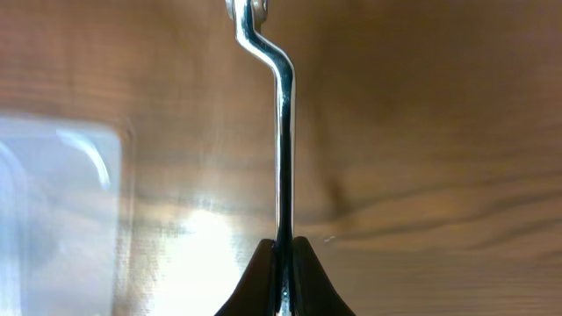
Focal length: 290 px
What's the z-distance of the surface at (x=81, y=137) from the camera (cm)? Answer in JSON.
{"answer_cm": 17.4}

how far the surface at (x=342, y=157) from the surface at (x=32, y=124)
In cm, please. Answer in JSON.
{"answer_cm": 19.2}

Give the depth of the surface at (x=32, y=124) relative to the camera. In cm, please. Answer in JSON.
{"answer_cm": 17.2}

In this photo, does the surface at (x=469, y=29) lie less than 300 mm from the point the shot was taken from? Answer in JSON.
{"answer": true}

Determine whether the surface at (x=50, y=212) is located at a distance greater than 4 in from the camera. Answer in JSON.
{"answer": true}

